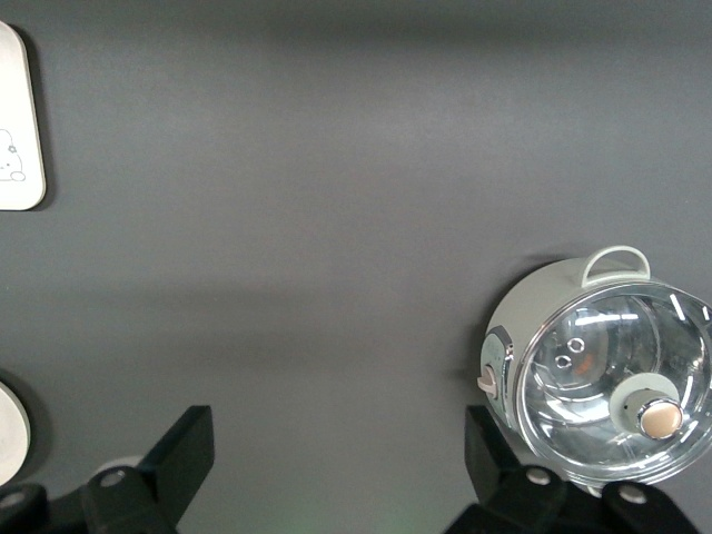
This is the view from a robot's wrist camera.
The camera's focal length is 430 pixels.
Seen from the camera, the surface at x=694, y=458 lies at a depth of 18.6 inches.
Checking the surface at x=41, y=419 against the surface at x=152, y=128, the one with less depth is the surface at x=152, y=128.
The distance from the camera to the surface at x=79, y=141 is 20.8 inches.
